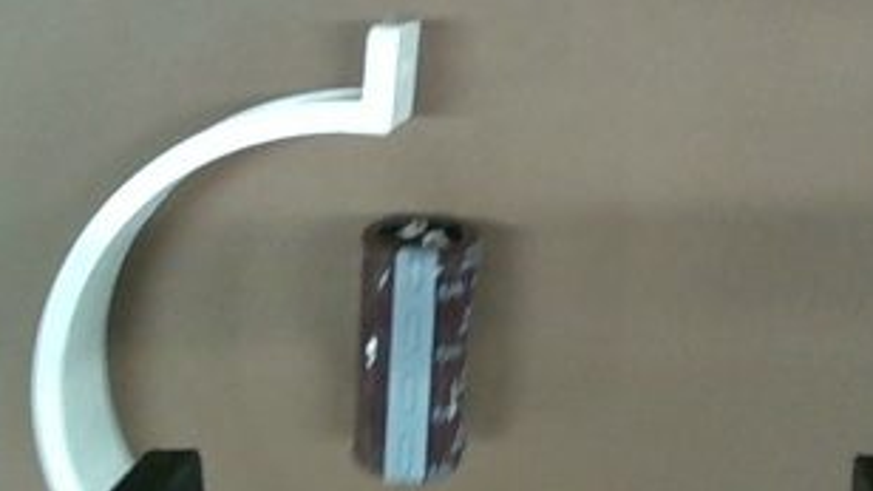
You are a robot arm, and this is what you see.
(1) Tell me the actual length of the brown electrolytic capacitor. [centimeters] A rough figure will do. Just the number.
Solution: 7
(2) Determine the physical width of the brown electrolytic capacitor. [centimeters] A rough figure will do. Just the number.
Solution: 3
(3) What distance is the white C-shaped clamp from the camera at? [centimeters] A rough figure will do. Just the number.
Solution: 28
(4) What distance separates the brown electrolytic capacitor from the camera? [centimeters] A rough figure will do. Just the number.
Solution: 27
